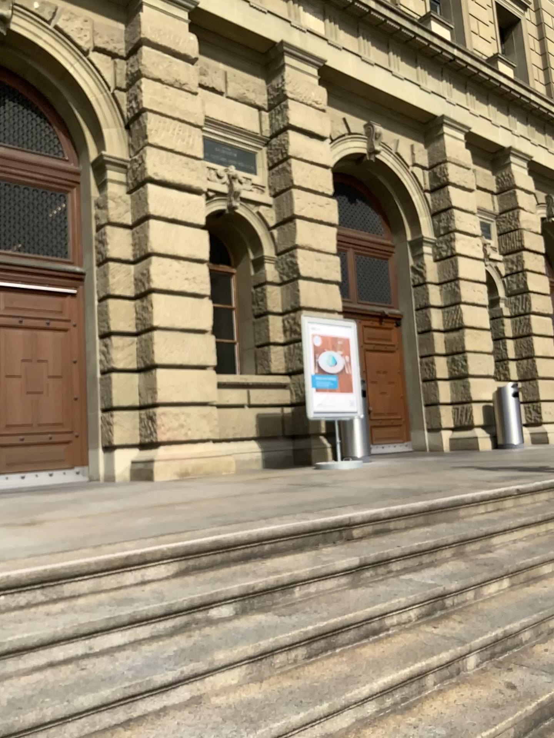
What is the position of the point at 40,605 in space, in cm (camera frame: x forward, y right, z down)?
(231, -88, 91)

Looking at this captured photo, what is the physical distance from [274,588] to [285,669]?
0.52 metres

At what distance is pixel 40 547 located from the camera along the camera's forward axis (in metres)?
2.68

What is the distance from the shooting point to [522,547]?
367cm

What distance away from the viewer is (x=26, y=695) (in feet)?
6.22

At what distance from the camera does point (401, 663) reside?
7.71ft

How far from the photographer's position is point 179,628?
7.73 feet

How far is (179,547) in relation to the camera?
114 inches

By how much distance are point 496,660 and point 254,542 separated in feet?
3.97

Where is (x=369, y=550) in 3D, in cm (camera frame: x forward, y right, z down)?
(329, 50, 100)

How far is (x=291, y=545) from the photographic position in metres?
3.22

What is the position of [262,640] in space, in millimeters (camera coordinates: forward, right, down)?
(2330, -49, 1047)

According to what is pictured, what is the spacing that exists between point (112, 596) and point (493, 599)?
1.82 m

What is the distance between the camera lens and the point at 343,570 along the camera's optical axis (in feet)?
10.1

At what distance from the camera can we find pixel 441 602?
2.94 meters
